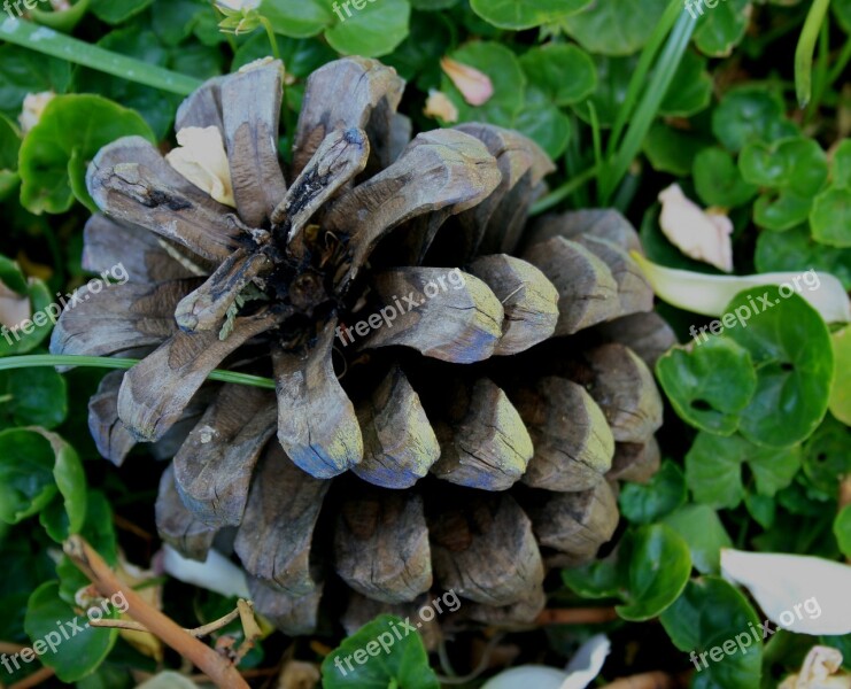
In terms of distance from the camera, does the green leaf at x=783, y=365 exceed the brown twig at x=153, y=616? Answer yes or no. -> Yes.
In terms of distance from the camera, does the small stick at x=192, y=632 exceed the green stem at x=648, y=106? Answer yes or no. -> No.
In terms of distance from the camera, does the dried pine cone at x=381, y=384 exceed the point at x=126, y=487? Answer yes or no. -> No.
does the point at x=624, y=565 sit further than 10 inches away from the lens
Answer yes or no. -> No.
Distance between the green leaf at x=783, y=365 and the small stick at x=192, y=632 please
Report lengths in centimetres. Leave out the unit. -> 10.2
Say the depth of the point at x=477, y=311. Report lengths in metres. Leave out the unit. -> 0.159
